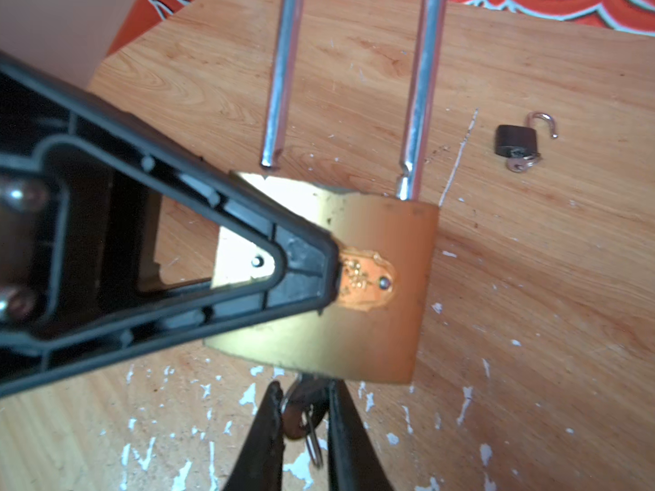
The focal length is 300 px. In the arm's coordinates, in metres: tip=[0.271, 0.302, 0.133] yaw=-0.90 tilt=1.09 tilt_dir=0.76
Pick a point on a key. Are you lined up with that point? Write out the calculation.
Key: pixel (299, 416)
Going straight down, the gripper lands at: (302, 394)
Offset right in the image: about 0.002 m
Offset up in the image: about -0.007 m
Image right, in the arm's axes = (cos(yaw), sin(yaw)) = (cos(-0.90), sin(-0.90)) = (0.622, -0.783)
Image up, in the arm's axes = (-sin(yaw), cos(yaw)) = (0.783, 0.622)
Move = offset right * image right + offset up * image up = 0.002 * (0.622, -0.783) + (-0.007) * (0.783, 0.622) = (-0.004, -0.006) m
Goal = tip + move = (0.271, 0.302) + (-0.004, -0.006) = (0.267, 0.296) m
Length of the move = sqrt((-0.004)^2 + (-0.006)^2) = 0.007 m
Lined up (within 0.02 m)? 0.007 < 0.02, so yes
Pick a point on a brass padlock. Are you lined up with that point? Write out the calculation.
Brass padlock: pixel (379, 335)
Going straight down, the gripper lands at: (302, 394)
Offset right in the image: about 0.024 m
Offset up in the image: about 0.008 m
Image right, in the arm's axes = (cos(yaw), sin(yaw)) = (cos(-0.90), sin(-0.90)) = (0.622, -0.783)
Image up, in the arm's axes = (-sin(yaw), cos(yaw)) = (0.783, 0.622)
Move = offset right * image right + offset up * image up = 0.024 * (0.622, -0.783) + 0.008 * (0.783, 0.622) = (0.021, -0.014) m
Goal = tip + move = (0.271, 0.302) + (0.021, -0.014) = (0.292, 0.288) m
Length of the move = sqrt(0.021^2 + (-0.014)^2) = 0.025 m
Lined up (within 0.02 m)? 0.025 >= 0.02, so no
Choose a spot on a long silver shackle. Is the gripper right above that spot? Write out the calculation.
Long silver shackle: pixel (422, 80)
Going straight down, the gripper lands at: (302, 394)
Offset right in the image: about 0.041 m
Offset up in the image: about 0.060 m
Image right, in the arm's axes = (cos(yaw), sin(yaw)) = (cos(-0.90), sin(-0.90)) = (0.622, -0.783)
Image up, in the arm's axes = (-sin(yaw), cos(yaw)) = (0.783, 0.622)
Move = offset right * image right + offset up * image up = 0.041 * (0.622, -0.783) + 0.060 * (0.783, 0.622) = (0.072, 0.005) m
Goal = tip + move = (0.271, 0.302) + (0.072, 0.005) = (0.343, 0.307) m
Length of the move = sqrt(0.072^2 + 0.005^2) = 0.072 m
Lined up (within 0.02 m)? 0.072 >= 0.02, so no
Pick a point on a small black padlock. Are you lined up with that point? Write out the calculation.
Small black padlock: pixel (515, 140)
Going straight down, the gripper lands at: (302, 394)
Offset right in the image: about 0.177 m
Offset up in the image: about 0.197 m
Image right, in the arm's axes = (cos(yaw), sin(yaw)) = (cos(-0.90), sin(-0.90)) = (0.622, -0.783)
Image up, in the arm's axes = (-sin(yaw), cos(yaw)) = (0.783, 0.622)
Move = offset right * image right + offset up * image up = 0.177 * (0.622, -0.783) + 0.197 * (0.783, 0.622) = (0.264, -0.016) m
Goal = tip + move = (0.271, 0.302) + (0.264, -0.016) = (0.535, 0.286) m
Length of the move = sqrt(0.264^2 + (-0.016)^2) = 0.264 m
Lined up (within 0.02 m)? 0.264 >= 0.02, so no
